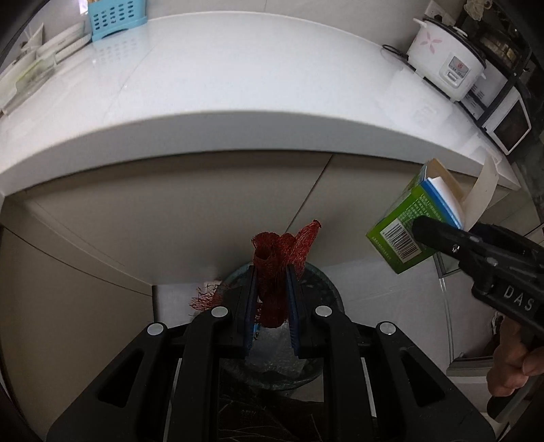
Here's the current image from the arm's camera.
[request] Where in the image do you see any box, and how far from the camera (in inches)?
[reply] (408, 222), 5.1 inches
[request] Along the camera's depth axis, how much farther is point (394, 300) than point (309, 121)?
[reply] 31.6 inches.
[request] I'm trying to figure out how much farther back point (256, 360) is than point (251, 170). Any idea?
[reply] About 7.9 inches further away.
